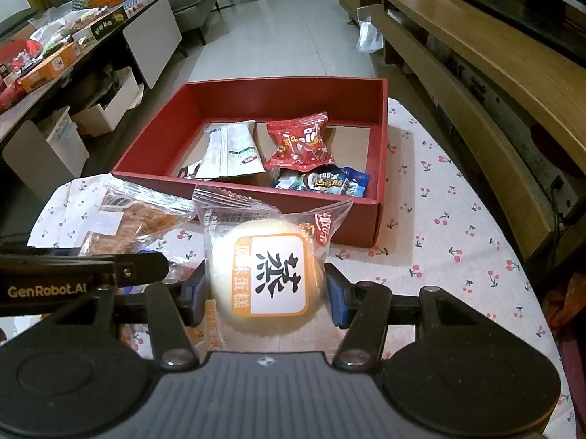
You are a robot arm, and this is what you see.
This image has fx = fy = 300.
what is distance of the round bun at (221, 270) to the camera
0.117m
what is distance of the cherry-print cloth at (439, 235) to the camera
0.256m
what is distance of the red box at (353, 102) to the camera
0.351m
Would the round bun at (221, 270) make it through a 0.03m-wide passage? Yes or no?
no
